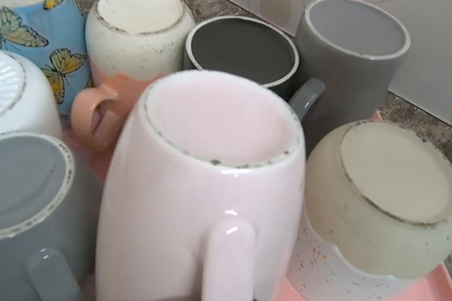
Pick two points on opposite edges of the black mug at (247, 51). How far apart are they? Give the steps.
Actual size ≈ 7.9 cm
Edge pixels: (188, 33), (299, 67)
Size in the image = √((299 − 188)² + (67 − 33)²) = 116 px
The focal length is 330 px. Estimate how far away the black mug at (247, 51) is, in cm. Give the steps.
Distance = focal length × actual size ÷ size in the image = 330 × 7.9 ÷ 116 = 22.5 cm
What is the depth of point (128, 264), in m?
0.097
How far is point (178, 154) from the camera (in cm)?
8.5
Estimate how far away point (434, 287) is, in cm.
23.4
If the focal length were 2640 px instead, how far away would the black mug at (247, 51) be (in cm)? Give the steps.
Distance = focal length × actual size ÷ size in the image = 2640 × 7.9 ÷ 116 = 179.8 cm
